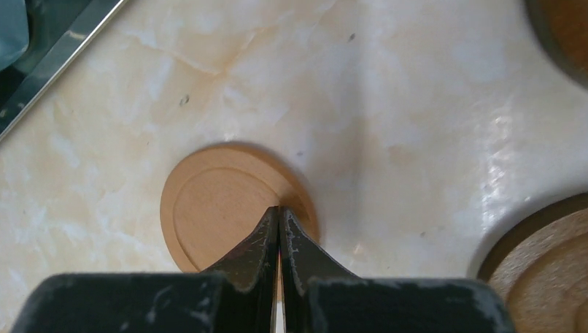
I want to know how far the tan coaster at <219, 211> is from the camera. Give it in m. 0.166
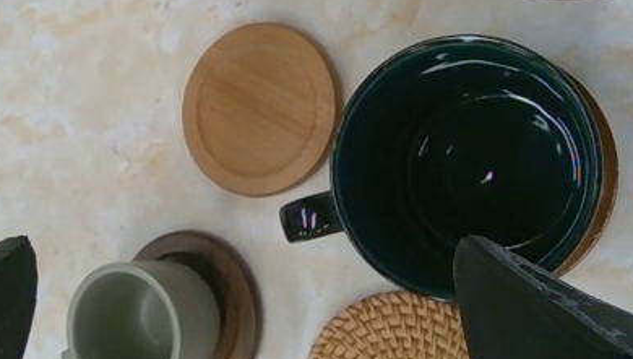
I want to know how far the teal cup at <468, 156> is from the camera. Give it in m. 0.314
